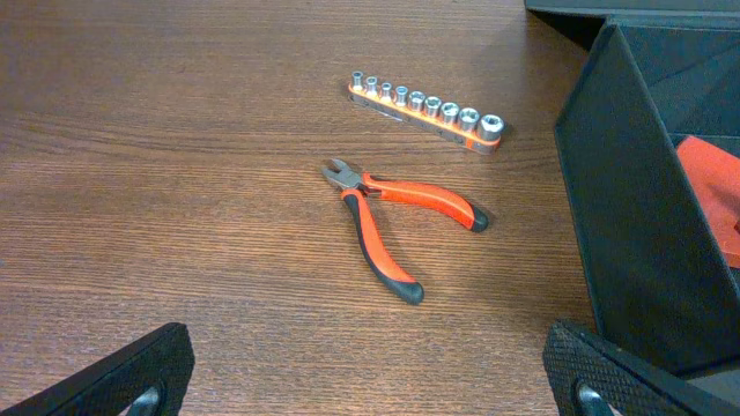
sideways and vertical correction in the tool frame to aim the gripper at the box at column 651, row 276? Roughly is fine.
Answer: right by 12 centimeters, down by 2 centimeters
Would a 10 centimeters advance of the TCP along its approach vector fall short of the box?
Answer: no
